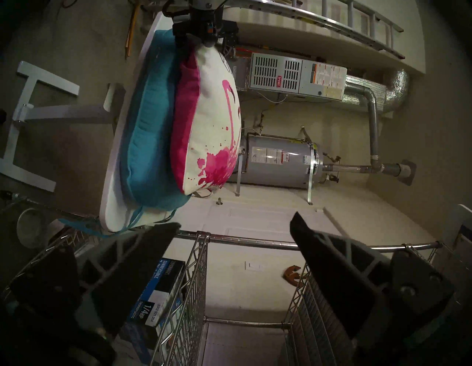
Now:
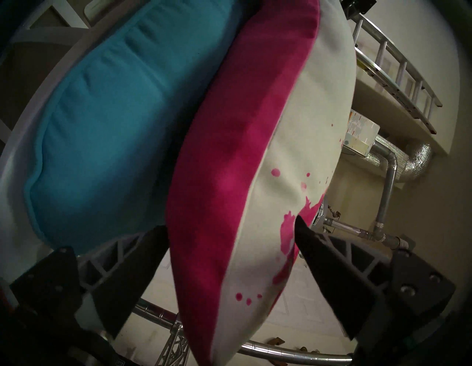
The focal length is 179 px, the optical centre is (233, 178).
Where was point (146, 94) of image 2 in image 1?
[153, 142]
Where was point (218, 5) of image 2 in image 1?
[161, 94]
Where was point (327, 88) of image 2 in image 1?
[207, 117]
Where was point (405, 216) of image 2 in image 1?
[401, 143]
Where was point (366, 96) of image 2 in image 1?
[326, 44]
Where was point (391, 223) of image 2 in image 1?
[390, 152]
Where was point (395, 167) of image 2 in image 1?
[373, 101]
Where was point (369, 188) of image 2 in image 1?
[361, 126]
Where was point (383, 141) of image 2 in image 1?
[357, 79]
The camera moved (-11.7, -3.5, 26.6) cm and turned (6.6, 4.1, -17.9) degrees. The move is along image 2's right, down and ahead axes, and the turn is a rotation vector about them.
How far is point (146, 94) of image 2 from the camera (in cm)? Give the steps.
Same point in image 1: (153, 142)
Lens distortion: small
Without the rotation = (153, 142) rotated by (-6.6, -4.1, 17.9) degrees = (152, 137)
Parallax in y = 137 - 94 = 43 px
Pixels from centre = 137 - 178 = -41 px
Depth = (focal length × move down - pixels from centre × move ahead) / parallax = (179 × (-3.5) - (-41) × 26.6) / 43 = (-626.5 - (-1090.6)) / 43 = 464.1 / 43 = 10.8 cm
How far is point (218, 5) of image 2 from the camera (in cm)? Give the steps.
Same point in image 1: (161, 94)
Lens distortion: too large to triangulate
Depth by eye ≈ 13.6 cm
